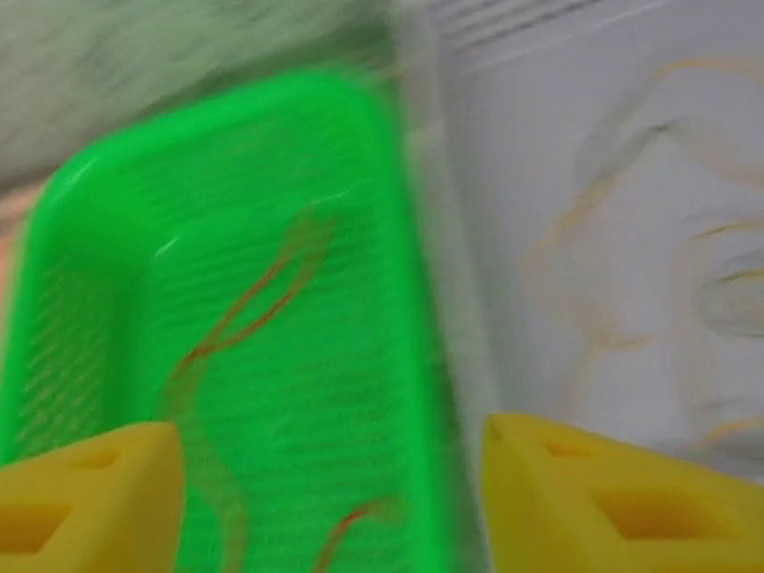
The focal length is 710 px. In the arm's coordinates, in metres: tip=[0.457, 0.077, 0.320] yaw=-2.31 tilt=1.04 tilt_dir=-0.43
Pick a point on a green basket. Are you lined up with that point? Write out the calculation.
Green basket: pixel (165, 217)
Spot straight below the gripper: (624, 543)
Offset right in the picture ≈ -0.262 m
Offset up in the picture ≈ 0.218 m
Picture right, in the arm's axes = (cos(yaw), sin(yaw)) = (cos(-2.31), sin(-2.31)) = (-0.674, -0.739)
Picture up, in the arm's axes = (-sin(yaw), cos(yaw)) = (0.739, -0.674)
Move = offset right × picture right + offset up × picture up = -0.262 × (-0.674, -0.739) + 0.218 × (0.739, -0.674) = (0.338, 0.047) m
Target = tip + move = (0.457, 0.077) + (0.338, 0.047) = (0.795, 0.124) m
Distance to move = √(0.338² + 0.047²) = 0.341 m
Lined up (within 0.02 m)? 0.341 ≥ 0.02, so no
